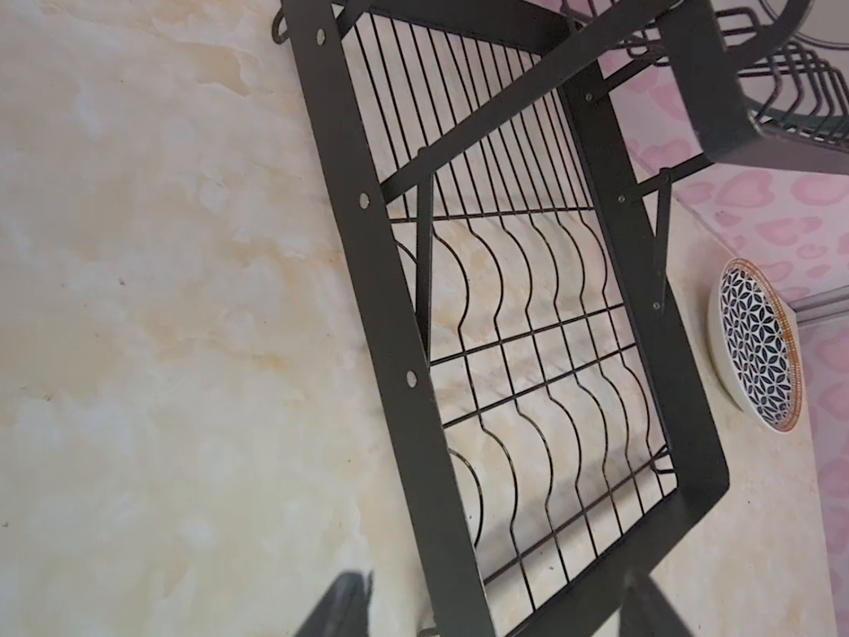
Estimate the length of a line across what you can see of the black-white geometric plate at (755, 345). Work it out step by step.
Real size ≈ 19.2 cm
Opposite edges: (740, 258), (764, 422)
Size in the image = √((764 − 740)² + (422 − 258)²) = 166 px
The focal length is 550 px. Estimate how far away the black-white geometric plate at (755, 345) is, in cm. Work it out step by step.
Depth = focal length × real size / size in the image = 550 × 19.2 / 166 = 63.6 cm
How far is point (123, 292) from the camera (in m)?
0.263
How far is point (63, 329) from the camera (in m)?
0.244
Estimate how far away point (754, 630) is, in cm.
54.3
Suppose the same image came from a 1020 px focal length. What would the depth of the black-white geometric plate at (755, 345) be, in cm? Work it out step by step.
Depth = focal length × real size / size in the image = 1020 × 19.2 / 166 = 118.0 cm
